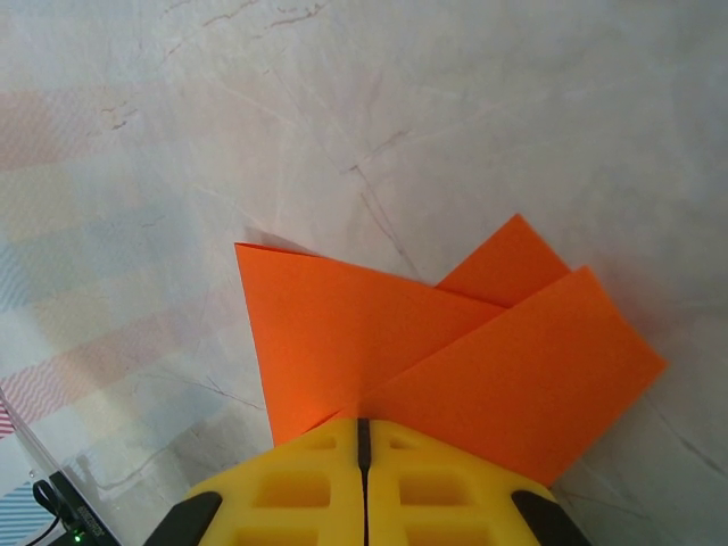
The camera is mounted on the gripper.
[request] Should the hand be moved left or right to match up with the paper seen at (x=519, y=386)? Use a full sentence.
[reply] To line up with the paper seen at (x=519, y=386), the gripper must shift right.
